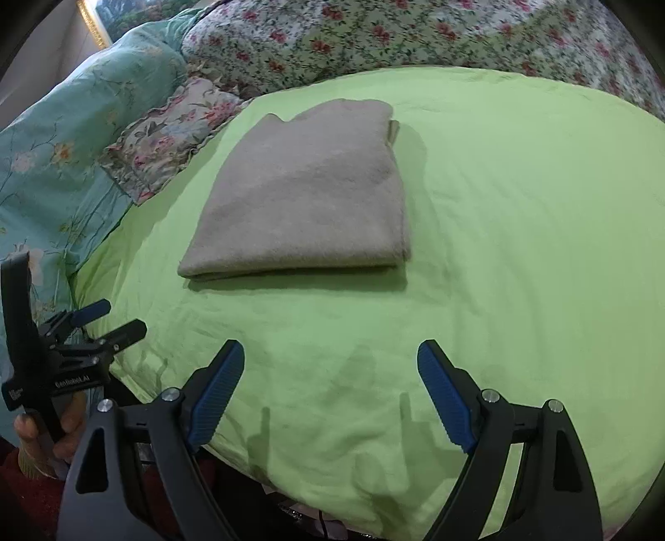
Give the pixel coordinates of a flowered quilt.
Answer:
(415, 37)

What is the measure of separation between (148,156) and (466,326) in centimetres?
74.3

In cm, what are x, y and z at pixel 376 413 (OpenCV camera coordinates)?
(2.9, 8.8, 14.3)

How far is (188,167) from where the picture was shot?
533 mm

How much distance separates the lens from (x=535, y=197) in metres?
0.183

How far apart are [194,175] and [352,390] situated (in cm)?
53.7

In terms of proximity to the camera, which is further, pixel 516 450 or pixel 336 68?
pixel 336 68

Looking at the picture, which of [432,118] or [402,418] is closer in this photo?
[402,418]

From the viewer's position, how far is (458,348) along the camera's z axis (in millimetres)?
147

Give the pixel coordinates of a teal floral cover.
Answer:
[54, 166]

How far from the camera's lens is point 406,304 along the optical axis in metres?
0.179

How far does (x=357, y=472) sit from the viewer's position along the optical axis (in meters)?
0.126

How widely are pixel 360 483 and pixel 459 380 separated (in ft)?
0.345

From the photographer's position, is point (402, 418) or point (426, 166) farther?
point (426, 166)

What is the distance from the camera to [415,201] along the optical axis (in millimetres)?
234

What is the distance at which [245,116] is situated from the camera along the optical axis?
0.531 m

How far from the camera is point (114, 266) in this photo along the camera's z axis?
37.8 cm

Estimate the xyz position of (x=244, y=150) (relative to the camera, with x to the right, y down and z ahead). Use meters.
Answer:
(-0.111, -0.160, 0.288)

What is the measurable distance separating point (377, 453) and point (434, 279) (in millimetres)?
130
